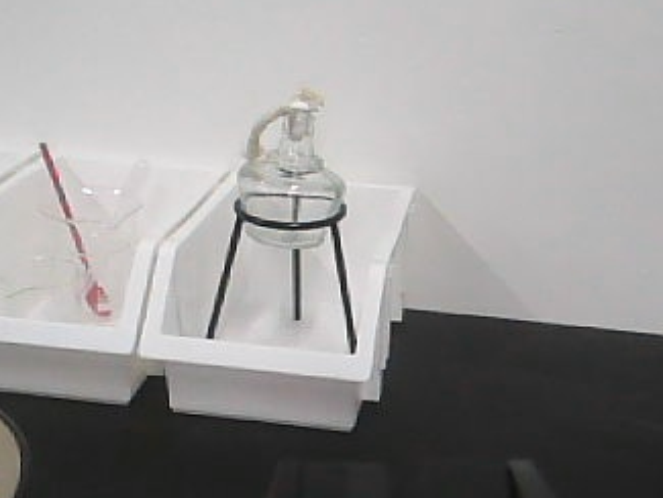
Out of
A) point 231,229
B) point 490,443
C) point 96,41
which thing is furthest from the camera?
point 96,41

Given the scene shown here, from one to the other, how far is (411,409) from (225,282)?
0.163 m

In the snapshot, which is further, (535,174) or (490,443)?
(535,174)

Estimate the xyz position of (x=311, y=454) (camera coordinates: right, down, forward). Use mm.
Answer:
(-14, 136, 667)

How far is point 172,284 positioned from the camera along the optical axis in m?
0.695

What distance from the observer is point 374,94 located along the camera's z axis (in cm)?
83.0

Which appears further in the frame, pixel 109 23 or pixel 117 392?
pixel 109 23

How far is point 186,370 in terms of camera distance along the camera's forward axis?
691mm

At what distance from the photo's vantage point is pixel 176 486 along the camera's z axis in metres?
0.632

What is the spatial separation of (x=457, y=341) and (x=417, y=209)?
0.390 feet

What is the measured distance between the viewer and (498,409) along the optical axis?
2.401 ft

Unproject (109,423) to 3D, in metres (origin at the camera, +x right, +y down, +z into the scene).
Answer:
(-0.151, 0.119, 0.700)

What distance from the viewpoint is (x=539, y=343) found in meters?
0.832

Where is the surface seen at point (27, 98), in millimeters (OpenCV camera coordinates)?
(-256, -127, 885)

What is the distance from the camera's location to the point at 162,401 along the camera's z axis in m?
0.727

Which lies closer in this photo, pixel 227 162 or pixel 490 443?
pixel 490 443

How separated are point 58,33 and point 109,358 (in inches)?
12.23

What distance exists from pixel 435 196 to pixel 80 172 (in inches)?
11.89

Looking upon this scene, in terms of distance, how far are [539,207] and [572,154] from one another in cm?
5.2

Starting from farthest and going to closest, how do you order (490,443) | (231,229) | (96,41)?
(96,41)
(231,229)
(490,443)

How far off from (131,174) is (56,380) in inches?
8.80

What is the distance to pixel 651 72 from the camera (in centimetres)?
78.5

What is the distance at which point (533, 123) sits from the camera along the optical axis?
815 mm
